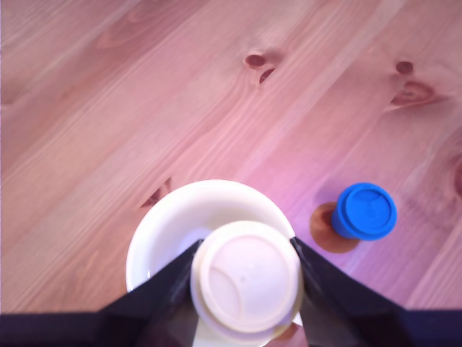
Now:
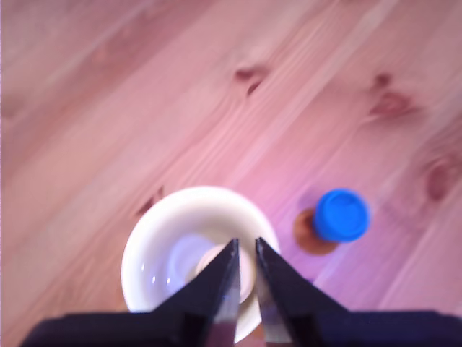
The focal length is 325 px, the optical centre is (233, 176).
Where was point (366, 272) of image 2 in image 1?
[389, 273]
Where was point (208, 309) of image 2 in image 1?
on the gripper
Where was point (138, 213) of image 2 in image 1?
[145, 205]
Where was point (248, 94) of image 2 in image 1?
[261, 81]
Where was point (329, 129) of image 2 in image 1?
[348, 119]
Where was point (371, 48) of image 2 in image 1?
[392, 34]
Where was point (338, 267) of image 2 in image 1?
[358, 267]
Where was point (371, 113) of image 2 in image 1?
[393, 102]
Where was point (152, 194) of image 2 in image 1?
[159, 185]
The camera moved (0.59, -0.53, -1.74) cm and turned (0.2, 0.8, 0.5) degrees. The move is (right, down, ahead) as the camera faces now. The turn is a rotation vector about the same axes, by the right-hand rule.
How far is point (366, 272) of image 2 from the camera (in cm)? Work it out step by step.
Same point in image 1: (389, 273)
Lens distortion: small
Without the rotation = (389, 273) rotated by (-0.2, -0.8, -0.5) degrees = (384, 272)
Disparity in x = 384 - 366 = 18 px
Pixels from centre = 384 - 233 = 151 px
Depth = (focal length * move right - pixels from centre * move ahead) / disparity = (325 * 0.59 - 151 * (-1.74)) / 18 = (191.75 - (-262.74)) / 18 = 454.49 / 18 = 25.2 cm
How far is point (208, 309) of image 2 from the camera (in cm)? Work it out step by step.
Same point in image 1: it moves with the camera, so can't triangulate
Depth ≈ 7.7 cm
